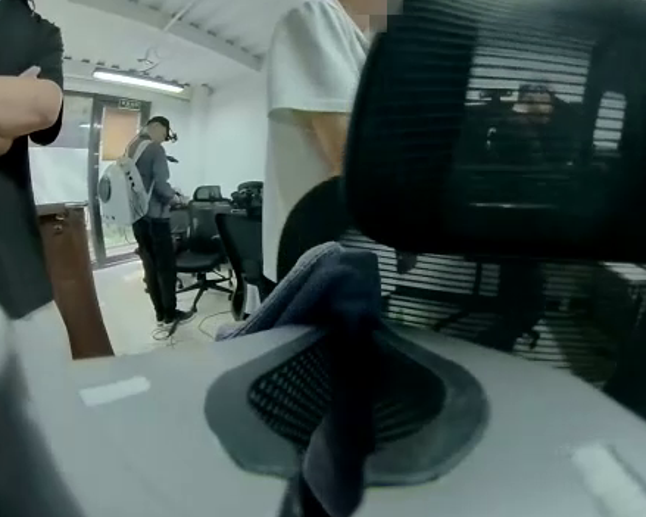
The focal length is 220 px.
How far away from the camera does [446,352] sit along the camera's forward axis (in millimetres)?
71

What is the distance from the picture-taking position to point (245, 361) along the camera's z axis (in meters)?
0.07

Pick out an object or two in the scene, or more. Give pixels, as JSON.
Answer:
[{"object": "blue-grey cloth", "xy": [315, 286]}]

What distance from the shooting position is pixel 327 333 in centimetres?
10.2

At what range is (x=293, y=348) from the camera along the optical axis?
8.4cm

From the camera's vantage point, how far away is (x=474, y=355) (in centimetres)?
6.6
